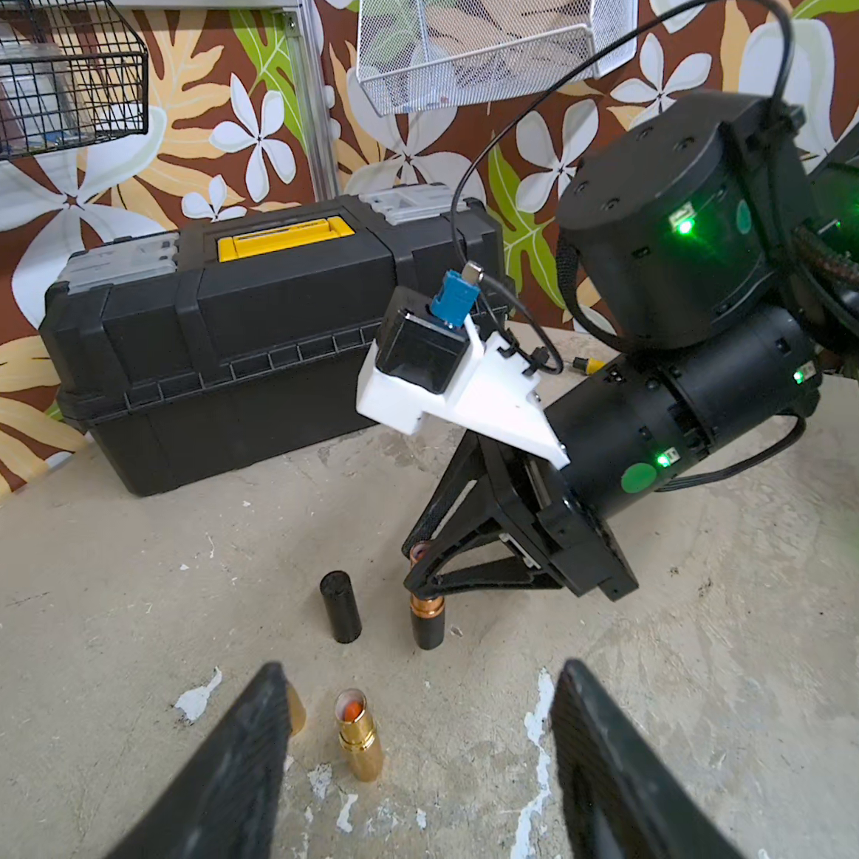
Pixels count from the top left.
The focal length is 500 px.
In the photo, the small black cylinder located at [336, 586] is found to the left of the gripper.
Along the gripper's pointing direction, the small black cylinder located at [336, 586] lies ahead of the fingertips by 17.2 cm.
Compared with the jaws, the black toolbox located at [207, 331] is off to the left.
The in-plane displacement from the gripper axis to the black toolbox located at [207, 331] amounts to 18.0 cm to the left and 4.4 cm down.
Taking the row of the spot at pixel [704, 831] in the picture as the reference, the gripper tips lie above it.
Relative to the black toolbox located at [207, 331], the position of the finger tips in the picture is lower.
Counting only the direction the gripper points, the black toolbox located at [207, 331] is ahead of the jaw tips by 32.8 cm.
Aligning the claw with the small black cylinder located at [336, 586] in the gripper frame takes 5.8 cm to the left and 15.0 cm down.
